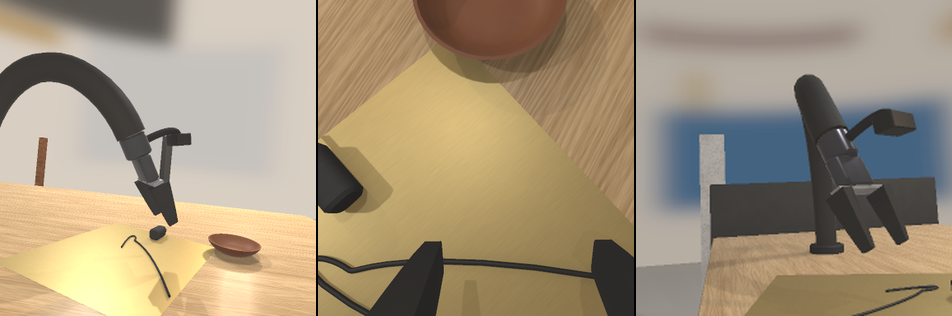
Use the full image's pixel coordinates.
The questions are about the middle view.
pre-approach gripper alignment for the plug at pixel (323, 176) (cm) = left 12.3, up 0.9
jaw tips to the plug at pixel (323, 176) forward along the gripper's pointing direction (cm) = 7.1
